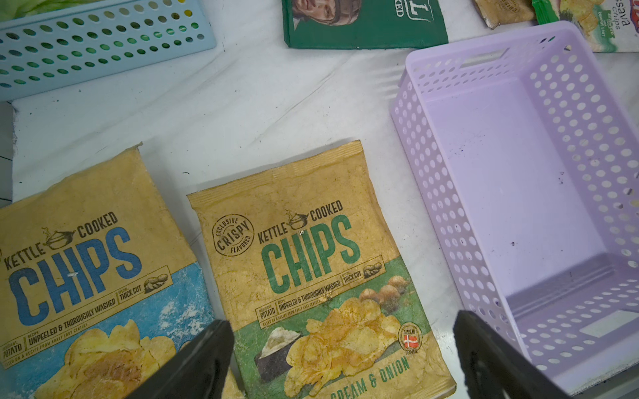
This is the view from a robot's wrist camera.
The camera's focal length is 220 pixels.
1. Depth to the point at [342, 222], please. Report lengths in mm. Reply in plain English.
Around 271mm.
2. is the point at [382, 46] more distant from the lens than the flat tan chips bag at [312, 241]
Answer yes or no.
Yes
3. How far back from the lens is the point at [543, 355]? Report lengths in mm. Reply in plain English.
Estimated at 228mm.
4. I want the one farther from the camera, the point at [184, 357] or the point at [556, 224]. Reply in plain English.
The point at [556, 224] is the farther one.
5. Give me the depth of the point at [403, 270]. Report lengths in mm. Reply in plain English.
Around 270mm.
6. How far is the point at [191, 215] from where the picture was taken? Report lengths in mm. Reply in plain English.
About 266mm from the camera.
